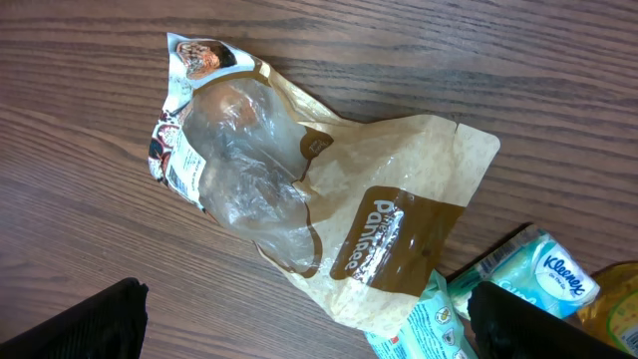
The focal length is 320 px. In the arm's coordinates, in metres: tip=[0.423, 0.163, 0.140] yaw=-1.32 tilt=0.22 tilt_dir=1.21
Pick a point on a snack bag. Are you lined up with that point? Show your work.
Snack bag: pixel (344, 192)
Where the gripper would land: (346, 195)
Error right in the picture ≈ -0.001 m
Error up in the picture ≈ 0.000 m
Picture right, in the arm's axes = (cos(yaw), sin(yaw)) = (cos(-1.32), sin(-1.32)) = (0.248, -0.969)
Picture up, in the arm's axes = (-sin(yaw), cos(yaw)) = (0.969, 0.248)
Move = error right × picture right + error up × picture up = -0.001 × (0.248, -0.969) + 0.000 × (0.969, 0.248) = (0.000, 0.001) m
Target = tip + move = (0.423, 0.163) + (0.000, 0.001) = (0.423, 0.164) m
Length of the move = √(0.000² + 0.001²) = 0.001 m
Lined up (within 0.02 m)? 0.001 < 0.02, so yes
